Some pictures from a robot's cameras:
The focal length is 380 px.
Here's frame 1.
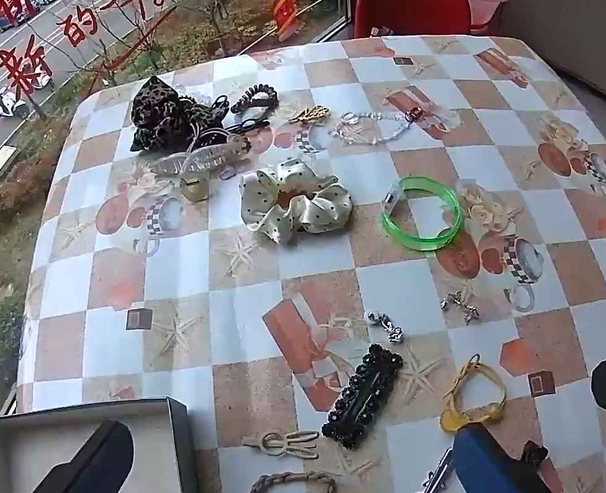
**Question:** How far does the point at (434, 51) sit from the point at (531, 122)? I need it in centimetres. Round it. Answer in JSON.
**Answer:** {"value_cm": 18}

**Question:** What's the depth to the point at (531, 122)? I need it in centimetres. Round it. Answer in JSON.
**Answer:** {"value_cm": 42}

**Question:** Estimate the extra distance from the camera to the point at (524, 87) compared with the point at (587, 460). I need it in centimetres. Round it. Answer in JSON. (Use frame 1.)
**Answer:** {"value_cm": 24}

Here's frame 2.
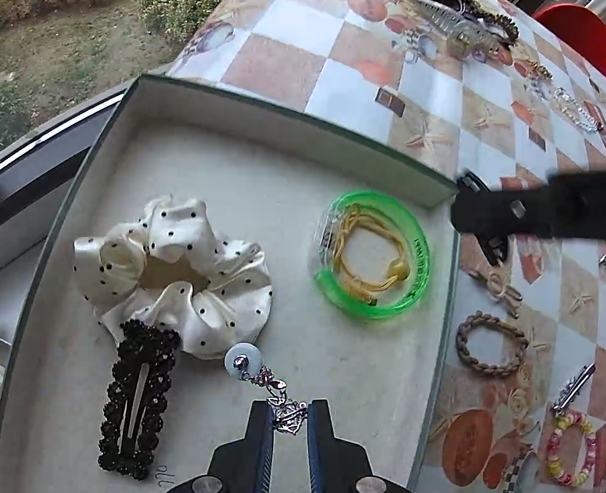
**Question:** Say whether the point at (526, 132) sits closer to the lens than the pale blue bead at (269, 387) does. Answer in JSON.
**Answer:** {"value": false}

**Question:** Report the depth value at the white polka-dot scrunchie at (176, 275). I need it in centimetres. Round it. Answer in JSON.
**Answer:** {"value_cm": 18}

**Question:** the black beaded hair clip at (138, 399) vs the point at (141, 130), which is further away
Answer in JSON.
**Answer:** {"value": "point at (141, 130)"}

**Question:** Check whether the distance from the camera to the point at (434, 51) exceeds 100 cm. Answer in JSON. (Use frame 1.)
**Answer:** {"value": false}

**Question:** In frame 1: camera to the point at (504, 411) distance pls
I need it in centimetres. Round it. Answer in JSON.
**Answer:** {"value_cm": 25}

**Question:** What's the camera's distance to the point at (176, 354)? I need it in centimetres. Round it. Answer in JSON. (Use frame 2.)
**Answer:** {"value_cm": 19}

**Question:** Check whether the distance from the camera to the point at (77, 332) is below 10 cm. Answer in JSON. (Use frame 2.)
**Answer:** {"value": false}

